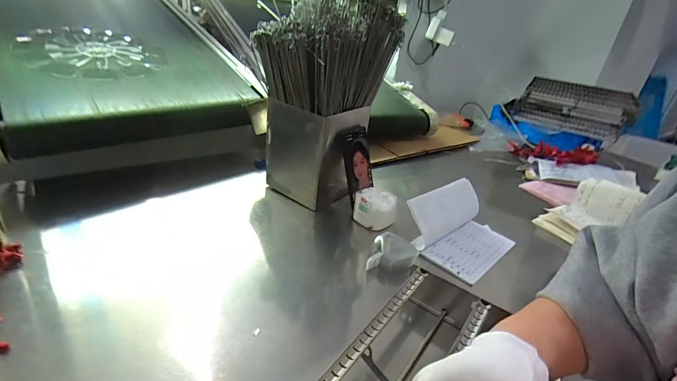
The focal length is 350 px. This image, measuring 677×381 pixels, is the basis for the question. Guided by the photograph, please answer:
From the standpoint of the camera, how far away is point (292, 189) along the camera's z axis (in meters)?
0.737

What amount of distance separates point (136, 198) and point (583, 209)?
3.311 ft

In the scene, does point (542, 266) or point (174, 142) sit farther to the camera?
point (542, 266)

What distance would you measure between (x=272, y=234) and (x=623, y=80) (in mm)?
1741

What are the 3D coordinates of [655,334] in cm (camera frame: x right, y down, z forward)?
(23.2, 10.5, 25.3)

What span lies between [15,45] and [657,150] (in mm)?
2453

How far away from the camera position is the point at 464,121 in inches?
53.69

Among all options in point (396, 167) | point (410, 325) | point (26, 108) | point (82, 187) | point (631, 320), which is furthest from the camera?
point (396, 167)

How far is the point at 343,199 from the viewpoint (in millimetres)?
782

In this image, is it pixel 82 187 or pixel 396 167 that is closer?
pixel 82 187

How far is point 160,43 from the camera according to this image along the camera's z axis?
0.946m

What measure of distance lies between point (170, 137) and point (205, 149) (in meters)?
0.090

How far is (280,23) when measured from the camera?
595mm

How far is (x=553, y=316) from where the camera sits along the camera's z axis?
28.9 cm

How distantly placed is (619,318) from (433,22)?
51.53 inches

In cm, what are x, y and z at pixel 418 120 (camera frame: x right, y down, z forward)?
(25.4, -22.3, 109.7)

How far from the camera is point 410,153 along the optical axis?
102.4 centimetres

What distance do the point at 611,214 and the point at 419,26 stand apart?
1028 mm

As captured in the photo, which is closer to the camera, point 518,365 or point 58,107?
point 518,365

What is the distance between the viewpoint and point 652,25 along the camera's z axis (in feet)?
4.588

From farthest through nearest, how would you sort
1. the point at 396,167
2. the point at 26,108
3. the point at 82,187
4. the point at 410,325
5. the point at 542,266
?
1. the point at 542,266
2. the point at 396,167
3. the point at 82,187
4. the point at 26,108
5. the point at 410,325

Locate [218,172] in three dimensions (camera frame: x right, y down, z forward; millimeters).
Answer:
(-316, -47, 910)

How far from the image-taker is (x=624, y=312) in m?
0.286
